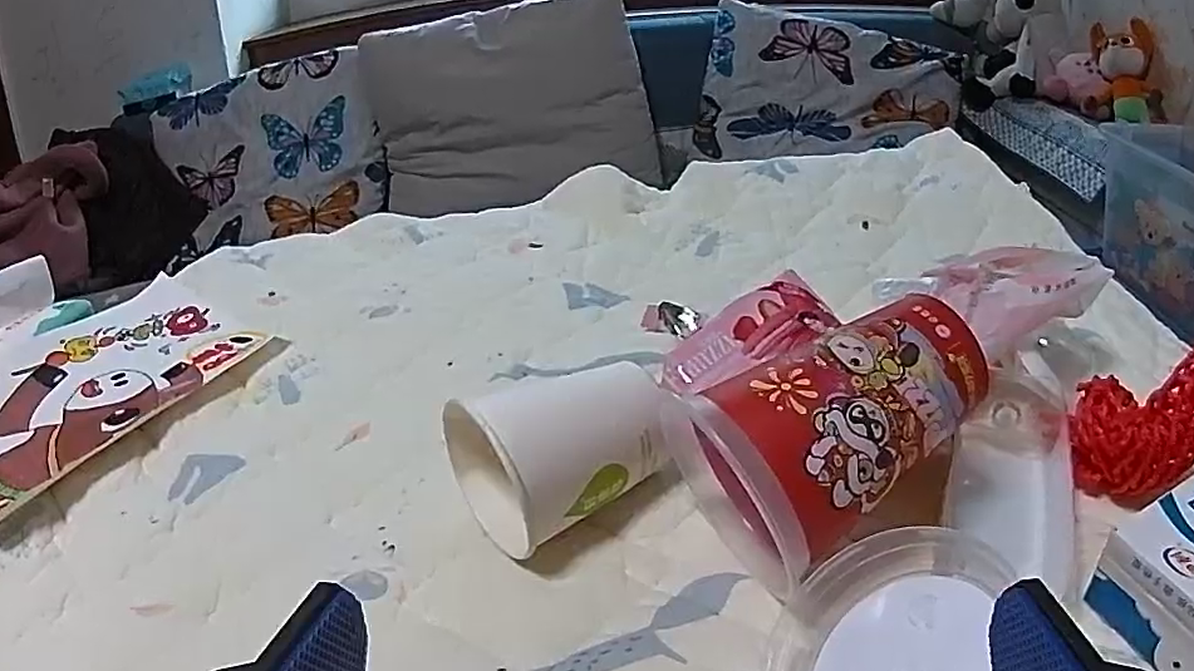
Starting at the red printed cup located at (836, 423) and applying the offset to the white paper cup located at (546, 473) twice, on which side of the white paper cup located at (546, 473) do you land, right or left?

left

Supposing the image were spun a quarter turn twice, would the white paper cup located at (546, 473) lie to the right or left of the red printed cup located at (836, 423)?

right

